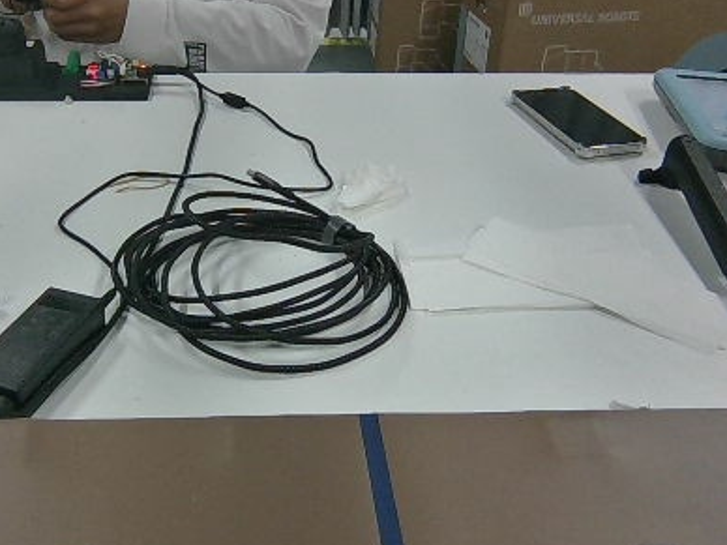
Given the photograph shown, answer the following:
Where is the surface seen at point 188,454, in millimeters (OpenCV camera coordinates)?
(-88, 91, 433)

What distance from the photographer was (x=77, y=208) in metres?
0.774

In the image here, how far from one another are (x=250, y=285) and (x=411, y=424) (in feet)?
0.840

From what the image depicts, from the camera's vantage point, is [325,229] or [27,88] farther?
[27,88]

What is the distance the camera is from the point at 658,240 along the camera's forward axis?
780 millimetres

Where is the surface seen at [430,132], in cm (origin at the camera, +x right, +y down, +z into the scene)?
(7.1, -15.1, 94.4)

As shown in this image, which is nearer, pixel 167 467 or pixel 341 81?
pixel 167 467

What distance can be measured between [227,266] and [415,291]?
0.152m

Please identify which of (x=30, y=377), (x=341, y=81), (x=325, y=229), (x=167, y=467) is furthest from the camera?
(x=341, y=81)

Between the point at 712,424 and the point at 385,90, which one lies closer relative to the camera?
the point at 712,424

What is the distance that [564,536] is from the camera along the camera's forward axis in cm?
41.0

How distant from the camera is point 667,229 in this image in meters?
0.796

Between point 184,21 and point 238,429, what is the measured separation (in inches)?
33.88

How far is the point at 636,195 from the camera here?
848 mm

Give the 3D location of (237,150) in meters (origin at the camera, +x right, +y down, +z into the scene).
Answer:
(-0.130, -0.125, 0.885)

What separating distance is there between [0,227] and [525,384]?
460 mm

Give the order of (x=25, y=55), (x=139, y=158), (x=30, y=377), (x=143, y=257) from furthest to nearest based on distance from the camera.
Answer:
(x=25, y=55) → (x=139, y=158) → (x=143, y=257) → (x=30, y=377)

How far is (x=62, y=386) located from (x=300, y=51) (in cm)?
83.5

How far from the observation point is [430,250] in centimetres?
74.4

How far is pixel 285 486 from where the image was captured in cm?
42.1

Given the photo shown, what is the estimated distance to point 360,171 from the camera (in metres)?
0.850

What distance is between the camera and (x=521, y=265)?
0.735m

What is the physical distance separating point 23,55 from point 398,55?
6.914 feet
